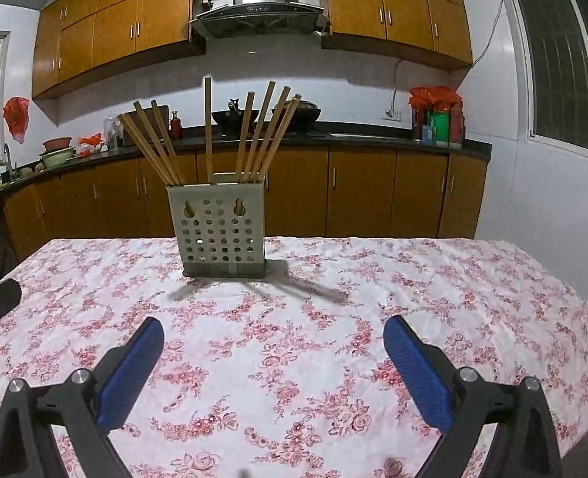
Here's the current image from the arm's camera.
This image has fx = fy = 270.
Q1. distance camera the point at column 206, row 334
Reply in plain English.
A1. 27.6 centimetres from the camera.

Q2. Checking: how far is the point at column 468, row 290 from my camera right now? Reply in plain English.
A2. It's 35.4 centimetres away.

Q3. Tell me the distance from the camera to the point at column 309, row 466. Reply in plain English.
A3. Maybe 14.7 centimetres.

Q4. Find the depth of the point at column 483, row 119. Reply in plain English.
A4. About 144.0 centimetres.

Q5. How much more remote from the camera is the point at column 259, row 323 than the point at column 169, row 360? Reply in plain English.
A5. by 6.5 centimetres

